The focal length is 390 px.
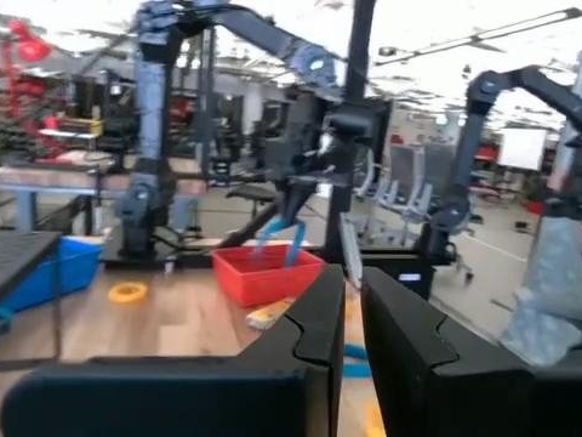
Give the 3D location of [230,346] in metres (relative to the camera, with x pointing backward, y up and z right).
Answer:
(-0.469, -0.152, -0.070)

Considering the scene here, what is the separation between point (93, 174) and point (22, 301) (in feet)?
3.849

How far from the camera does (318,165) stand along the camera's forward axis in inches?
23.88

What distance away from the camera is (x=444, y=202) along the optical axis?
0.814m

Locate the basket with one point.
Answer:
(272, 270)

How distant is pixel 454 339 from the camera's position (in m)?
0.064

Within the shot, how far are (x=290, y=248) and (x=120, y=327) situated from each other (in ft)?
0.948

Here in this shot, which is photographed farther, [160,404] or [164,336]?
[164,336]

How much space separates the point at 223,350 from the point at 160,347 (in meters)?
0.071

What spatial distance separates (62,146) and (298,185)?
63.89 inches

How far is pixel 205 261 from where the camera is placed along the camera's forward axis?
27.94 inches

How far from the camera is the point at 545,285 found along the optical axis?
213.1cm

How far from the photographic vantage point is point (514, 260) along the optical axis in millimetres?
3817

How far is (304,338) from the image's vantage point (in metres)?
0.067

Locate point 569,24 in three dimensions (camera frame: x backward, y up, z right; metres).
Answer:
(-3.048, 1.584, 2.278)

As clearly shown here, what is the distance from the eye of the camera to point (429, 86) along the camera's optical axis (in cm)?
376.4

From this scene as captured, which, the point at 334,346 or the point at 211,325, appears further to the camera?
the point at 211,325

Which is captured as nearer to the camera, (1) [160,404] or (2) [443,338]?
(1) [160,404]
